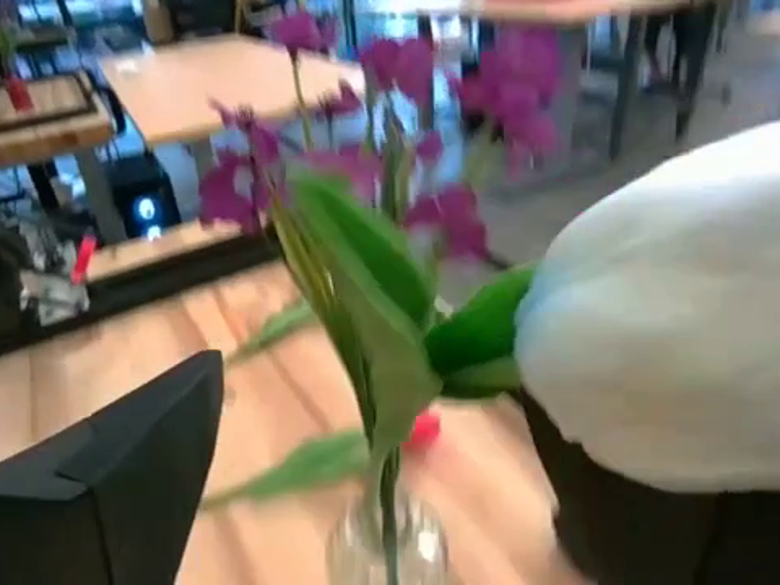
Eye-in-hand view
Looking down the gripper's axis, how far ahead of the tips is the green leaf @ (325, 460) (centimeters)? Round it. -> 21 cm
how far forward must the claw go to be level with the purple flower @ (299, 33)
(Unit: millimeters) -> 127 mm
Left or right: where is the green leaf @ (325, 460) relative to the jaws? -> left
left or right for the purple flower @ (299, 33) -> left
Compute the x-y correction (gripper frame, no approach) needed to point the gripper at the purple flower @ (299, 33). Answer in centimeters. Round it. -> 2 cm left and 8 cm up
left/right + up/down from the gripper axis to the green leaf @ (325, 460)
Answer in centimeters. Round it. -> 2 cm left and 19 cm down
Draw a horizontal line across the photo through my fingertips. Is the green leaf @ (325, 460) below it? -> yes
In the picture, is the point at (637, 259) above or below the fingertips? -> above
